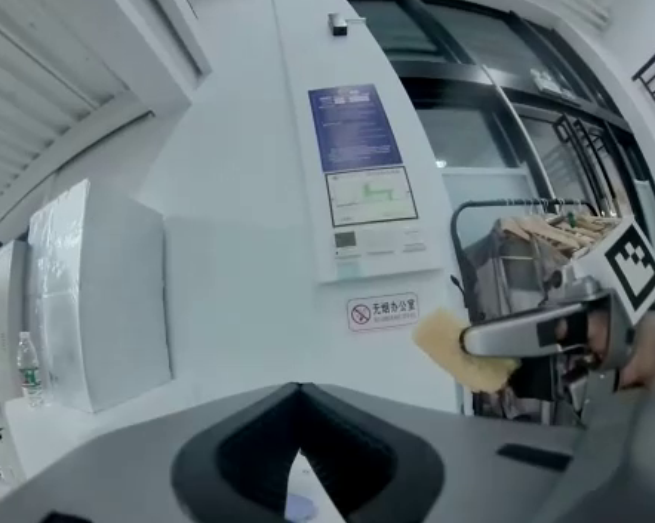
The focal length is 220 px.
Q1. Do you see a no-smoking sign anywhere?
A1. Yes.

Q2. What depth does the camera see pixel (266, 254) at (millimetres)?
A2. 770

Q3. Who is nearer to the camera, pixel (166, 153) or pixel (94, 188)?
A3. pixel (94, 188)

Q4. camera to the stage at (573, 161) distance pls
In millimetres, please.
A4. Not in this picture.

